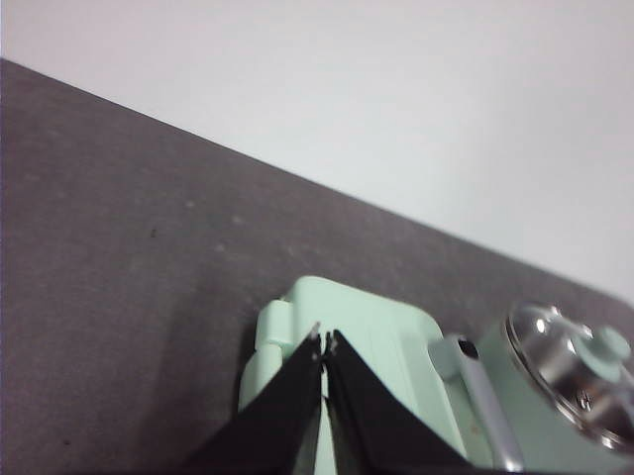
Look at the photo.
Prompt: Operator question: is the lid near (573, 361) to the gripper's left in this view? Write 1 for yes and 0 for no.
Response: 0

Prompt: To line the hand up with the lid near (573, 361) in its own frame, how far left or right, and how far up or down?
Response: right by 0.223 m, down by 0.177 m

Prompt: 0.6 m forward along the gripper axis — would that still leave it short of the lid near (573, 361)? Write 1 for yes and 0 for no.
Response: 0

